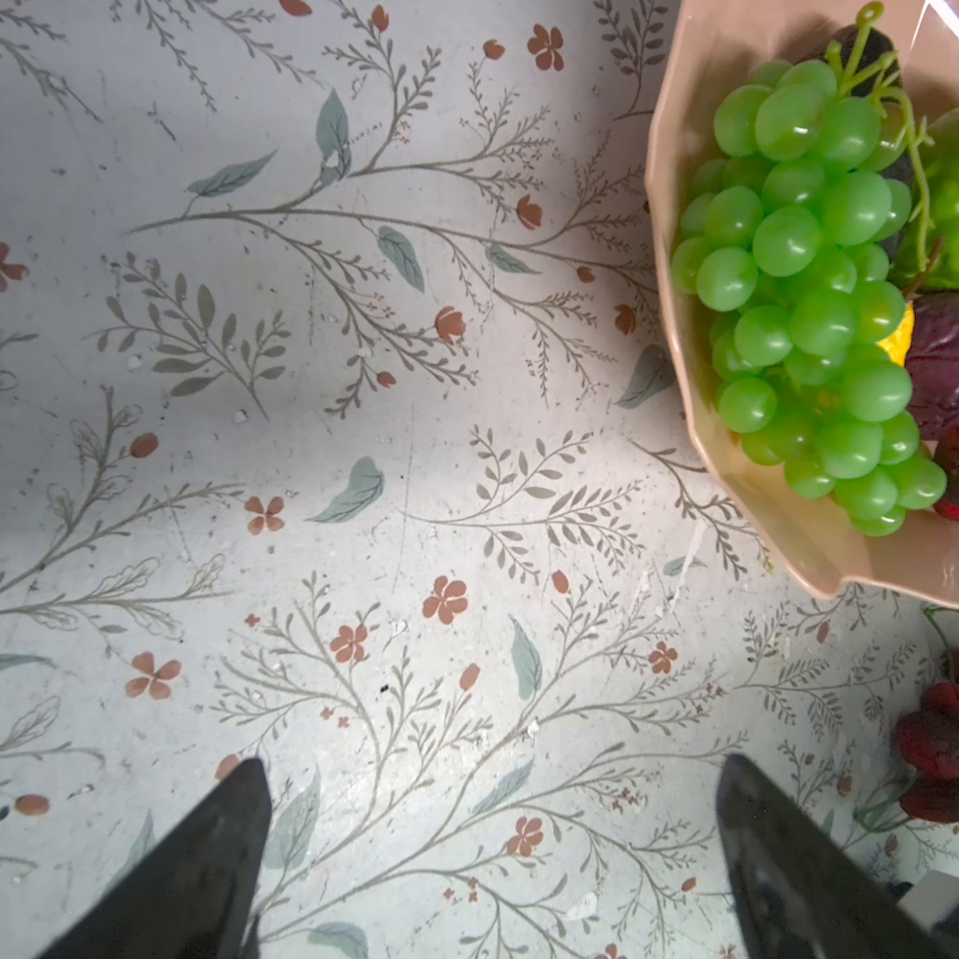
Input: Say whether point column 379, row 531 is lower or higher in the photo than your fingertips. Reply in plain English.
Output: In the photo, point column 379, row 531 appears higher than the fingertips.
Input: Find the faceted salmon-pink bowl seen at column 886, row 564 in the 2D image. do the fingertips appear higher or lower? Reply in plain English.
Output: The fingertips are lower in the 2D image.
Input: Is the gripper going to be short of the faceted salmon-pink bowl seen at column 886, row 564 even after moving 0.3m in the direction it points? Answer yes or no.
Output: No.
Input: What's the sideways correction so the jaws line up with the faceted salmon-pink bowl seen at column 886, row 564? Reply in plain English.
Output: To line the gripper up with the faceted salmon-pink bowl seen at column 886, row 564, it needs to move 6in right.
